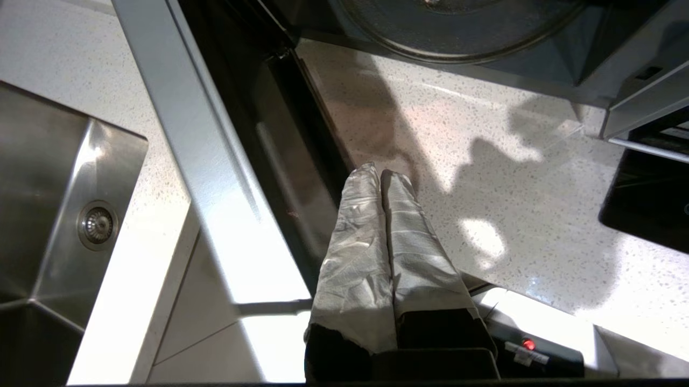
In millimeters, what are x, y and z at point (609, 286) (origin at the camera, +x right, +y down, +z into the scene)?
(270, 91, 351)

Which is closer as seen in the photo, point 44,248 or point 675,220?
point 675,220

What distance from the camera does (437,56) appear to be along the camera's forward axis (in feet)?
1.093

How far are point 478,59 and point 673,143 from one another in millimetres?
173

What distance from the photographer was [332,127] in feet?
1.412

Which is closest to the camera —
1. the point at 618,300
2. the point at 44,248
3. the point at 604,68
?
the point at 604,68

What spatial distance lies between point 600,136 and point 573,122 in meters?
0.030

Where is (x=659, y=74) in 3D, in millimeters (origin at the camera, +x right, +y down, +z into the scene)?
(227, -88, 248)

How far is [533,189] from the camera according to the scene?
1.222 ft

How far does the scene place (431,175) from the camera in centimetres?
39.8

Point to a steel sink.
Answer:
[54,215]

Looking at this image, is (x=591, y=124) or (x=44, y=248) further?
(x=44, y=248)

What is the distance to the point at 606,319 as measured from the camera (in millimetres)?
351

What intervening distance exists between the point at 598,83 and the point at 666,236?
17.0 cm

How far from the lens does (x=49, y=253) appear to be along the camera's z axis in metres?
0.782

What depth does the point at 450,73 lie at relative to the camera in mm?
395

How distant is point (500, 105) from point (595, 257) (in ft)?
0.612

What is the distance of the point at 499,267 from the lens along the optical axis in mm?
377
